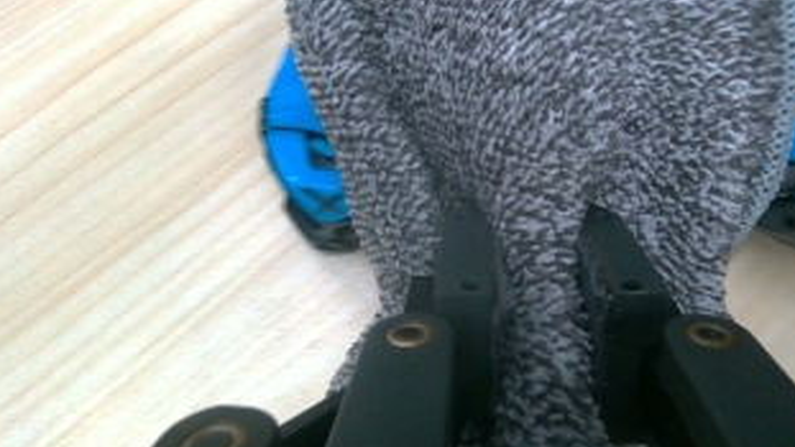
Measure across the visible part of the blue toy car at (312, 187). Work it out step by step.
Real size: about 4.6 cm
Edge pixels: (272, 83), (337, 249)
Size in pixels = sqrt((337 - 272)^2 + (249 - 83)^2) = 178 px
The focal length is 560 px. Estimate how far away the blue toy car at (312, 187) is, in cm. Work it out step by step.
Depth = focal length * real size / size in pixels = 560 * 4.6 / 178 = 14.5 cm
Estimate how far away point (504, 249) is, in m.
0.093
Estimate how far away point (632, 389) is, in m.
0.077
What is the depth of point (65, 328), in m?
0.141
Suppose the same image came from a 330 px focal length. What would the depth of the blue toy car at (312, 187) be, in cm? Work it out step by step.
Depth = focal length * real size / size in pixels = 330 * 4.6 / 178 = 8.5 cm
